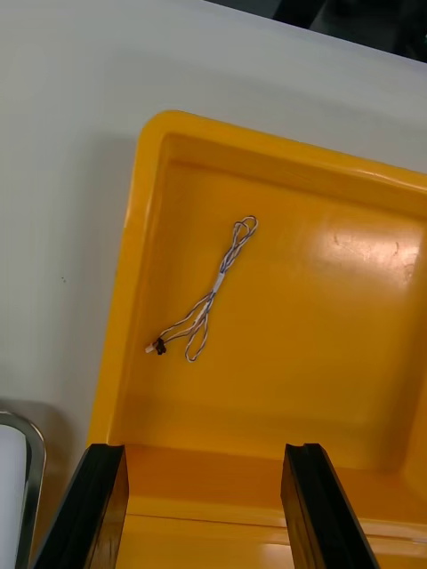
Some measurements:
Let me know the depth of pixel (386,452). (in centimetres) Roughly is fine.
37 centimetres
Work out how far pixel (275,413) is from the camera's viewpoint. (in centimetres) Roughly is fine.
35 centimetres
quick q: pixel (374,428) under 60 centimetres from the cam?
Yes
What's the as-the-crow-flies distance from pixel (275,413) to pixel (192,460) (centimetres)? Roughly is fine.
9 centimetres
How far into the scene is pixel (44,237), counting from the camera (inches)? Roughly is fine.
12 inches
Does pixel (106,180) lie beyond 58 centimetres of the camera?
No
